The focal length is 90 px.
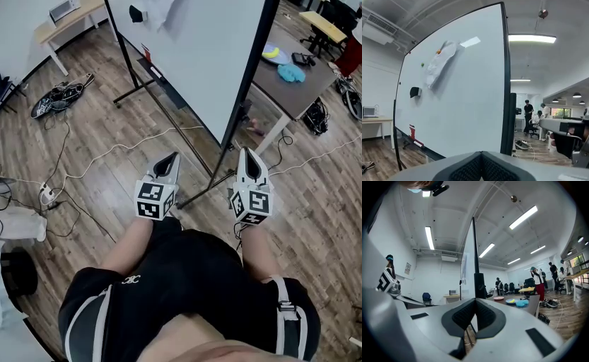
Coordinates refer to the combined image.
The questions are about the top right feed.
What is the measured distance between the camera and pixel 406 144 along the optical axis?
65.56 inches

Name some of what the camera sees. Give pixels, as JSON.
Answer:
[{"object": "whiteboard", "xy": [453, 90]}]

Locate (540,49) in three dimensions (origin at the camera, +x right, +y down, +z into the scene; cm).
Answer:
(260.1, -185.0, 305.0)

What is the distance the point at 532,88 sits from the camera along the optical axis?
5137mm

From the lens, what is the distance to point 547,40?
5.262ft

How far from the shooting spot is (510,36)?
184.3 centimetres

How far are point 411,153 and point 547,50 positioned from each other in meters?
5.695

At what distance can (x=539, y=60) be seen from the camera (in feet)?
12.325

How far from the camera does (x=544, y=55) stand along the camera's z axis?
329.7 cm

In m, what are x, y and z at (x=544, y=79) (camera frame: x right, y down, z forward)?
(4.528, -0.916, 4.943)

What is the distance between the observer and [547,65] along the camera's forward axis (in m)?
3.969

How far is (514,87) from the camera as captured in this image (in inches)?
221.38
